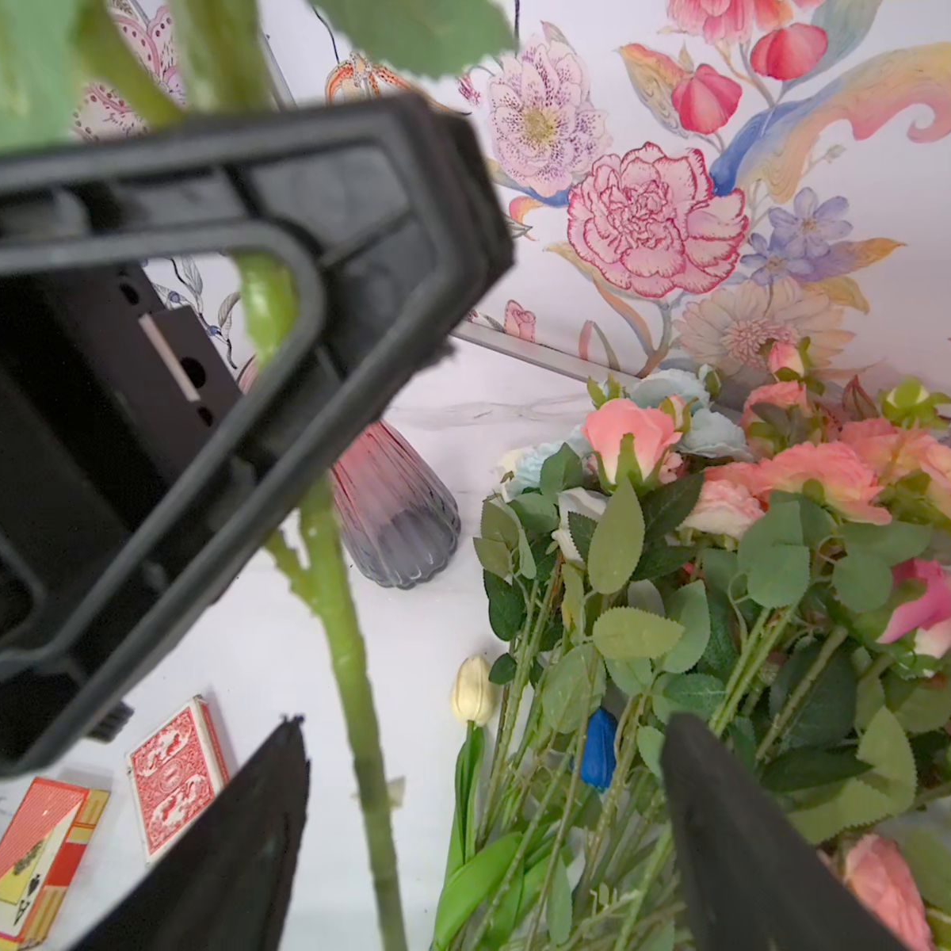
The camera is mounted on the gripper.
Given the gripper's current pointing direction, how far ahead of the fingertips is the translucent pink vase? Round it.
about 29 cm
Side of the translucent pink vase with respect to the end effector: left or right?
left
